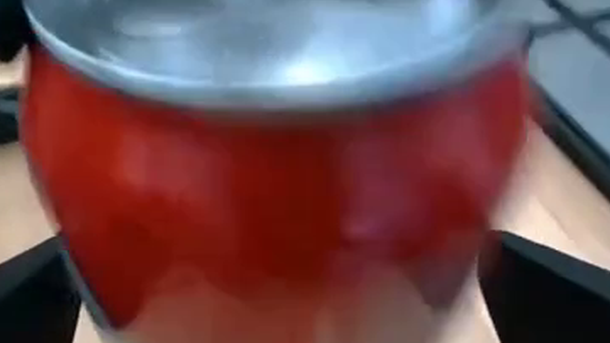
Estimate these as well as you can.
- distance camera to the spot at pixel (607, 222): 48 cm
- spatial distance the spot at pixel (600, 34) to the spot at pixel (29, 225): 214 cm
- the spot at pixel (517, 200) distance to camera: 50 cm
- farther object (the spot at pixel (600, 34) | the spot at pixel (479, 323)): the spot at pixel (600, 34)
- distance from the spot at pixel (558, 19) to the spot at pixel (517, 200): 191 cm
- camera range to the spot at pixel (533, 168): 52 cm
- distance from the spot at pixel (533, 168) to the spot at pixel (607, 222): 7 cm
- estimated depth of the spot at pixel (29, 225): 47 cm
